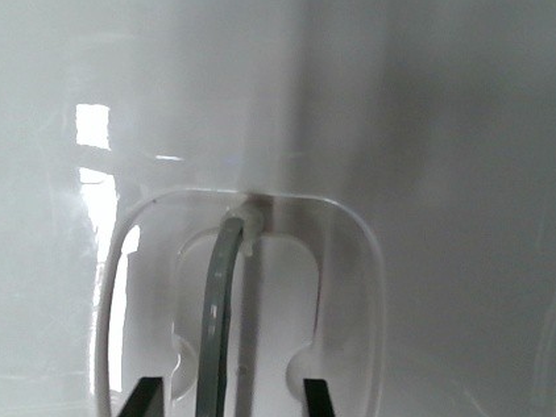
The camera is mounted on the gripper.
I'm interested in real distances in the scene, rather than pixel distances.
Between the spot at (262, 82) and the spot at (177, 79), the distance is 3.5cm.
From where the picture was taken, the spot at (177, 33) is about 20.6cm away.
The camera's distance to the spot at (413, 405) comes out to 23.4cm.
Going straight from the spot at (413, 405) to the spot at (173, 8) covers 20.2cm.
